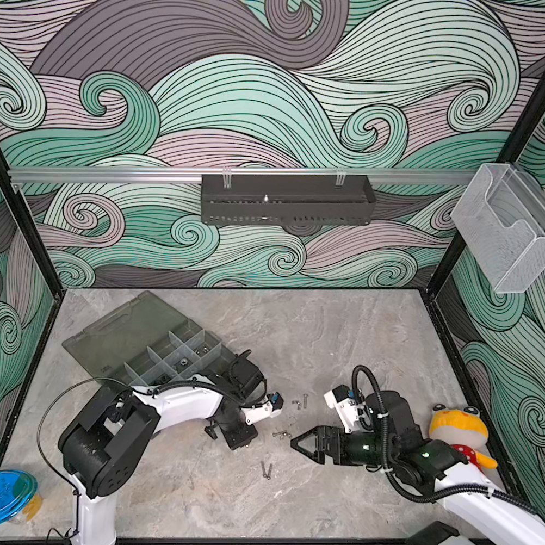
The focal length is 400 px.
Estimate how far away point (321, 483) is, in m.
0.861
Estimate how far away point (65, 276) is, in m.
1.240
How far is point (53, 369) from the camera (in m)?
1.053
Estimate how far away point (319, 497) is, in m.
0.842
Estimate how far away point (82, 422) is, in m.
0.518
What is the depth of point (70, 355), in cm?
106.0
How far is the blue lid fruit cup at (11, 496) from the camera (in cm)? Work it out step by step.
Opposite edges: (11, 468), (11, 524)
Real size ≈ 9.9 cm
Size in pixels = 524 - 468 = 56 px
Distance = focal length · real size / size in pixels = 400 · 9.9 / 56 = 70.7 cm
